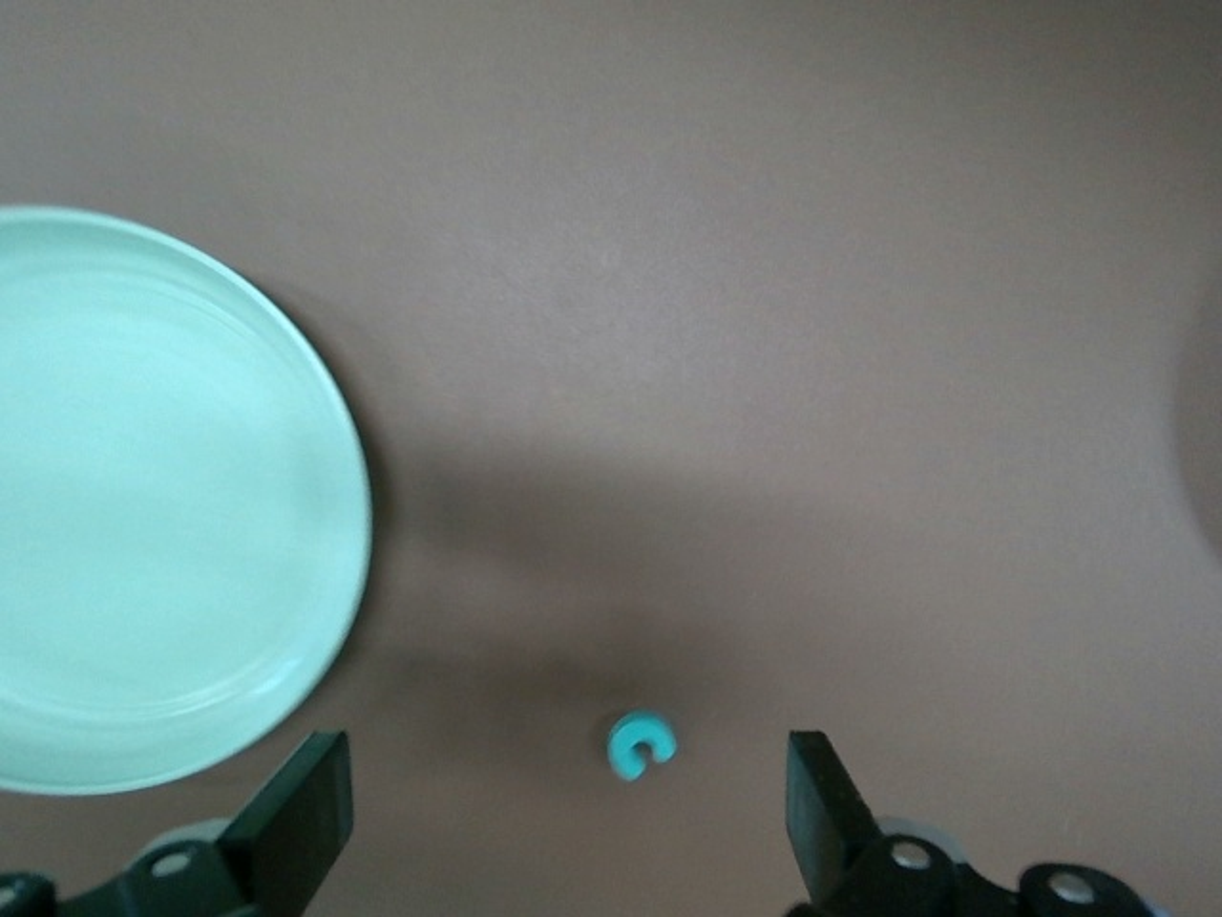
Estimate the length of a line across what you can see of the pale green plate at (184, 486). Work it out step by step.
Actual size ≈ 18.5 cm
Edge pixels: (185, 245), (185, 774)
Size in the image = 774 − 245 = 529 px
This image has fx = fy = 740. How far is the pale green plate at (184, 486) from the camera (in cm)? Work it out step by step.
Distance = focal length × actual size ÷ size in the image = 740 × 18.5 ÷ 529 = 25.9 cm
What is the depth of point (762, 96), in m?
0.274
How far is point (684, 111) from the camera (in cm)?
27.3
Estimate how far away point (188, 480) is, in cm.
26.8
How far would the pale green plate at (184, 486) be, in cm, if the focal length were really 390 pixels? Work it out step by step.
Distance = focal length × actual size ÷ size in the image = 390 × 18.5 ÷ 529 = 13.6 cm
